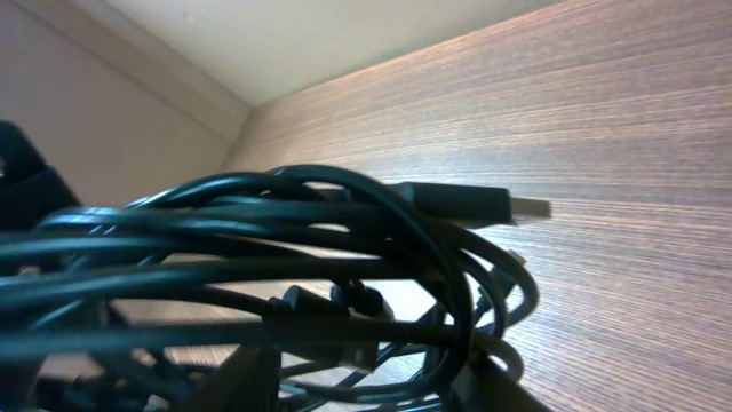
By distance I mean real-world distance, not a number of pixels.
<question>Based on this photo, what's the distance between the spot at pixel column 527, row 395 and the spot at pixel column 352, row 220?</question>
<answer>4.5 centimeters</answer>
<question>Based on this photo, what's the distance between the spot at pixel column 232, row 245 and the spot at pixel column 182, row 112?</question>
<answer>92.7 centimeters</answer>
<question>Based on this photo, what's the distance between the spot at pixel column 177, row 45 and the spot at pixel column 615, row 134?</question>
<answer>87.3 centimeters</answer>
